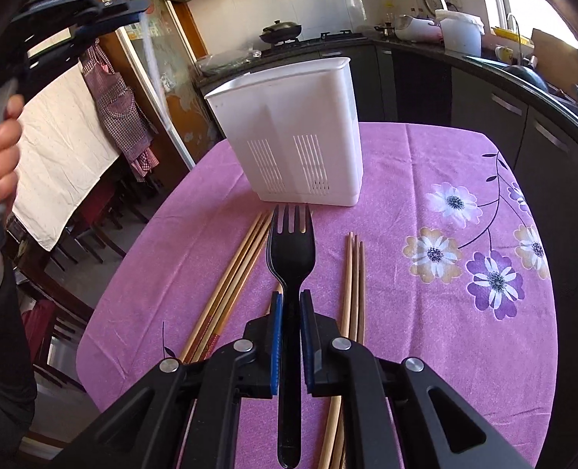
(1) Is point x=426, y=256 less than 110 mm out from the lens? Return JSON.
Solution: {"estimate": false}
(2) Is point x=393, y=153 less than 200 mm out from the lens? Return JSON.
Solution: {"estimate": false}
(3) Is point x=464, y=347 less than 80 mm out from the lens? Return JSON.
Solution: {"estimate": false}
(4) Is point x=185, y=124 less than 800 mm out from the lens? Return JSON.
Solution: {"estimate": false}
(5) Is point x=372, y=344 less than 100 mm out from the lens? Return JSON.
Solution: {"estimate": false}
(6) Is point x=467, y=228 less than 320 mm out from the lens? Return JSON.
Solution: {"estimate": true}
